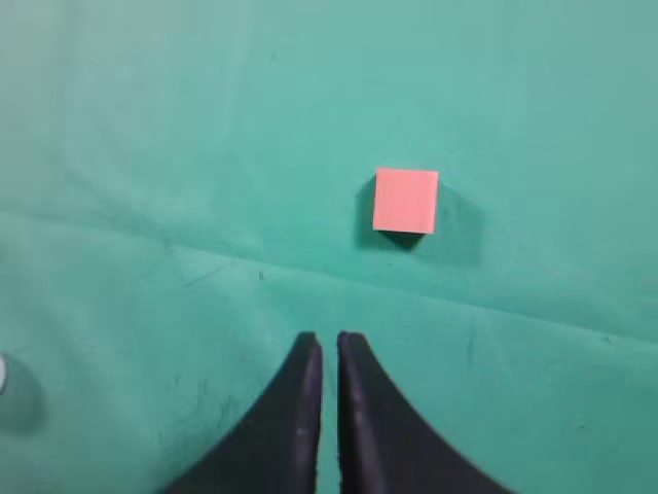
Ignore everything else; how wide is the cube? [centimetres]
3.1 cm
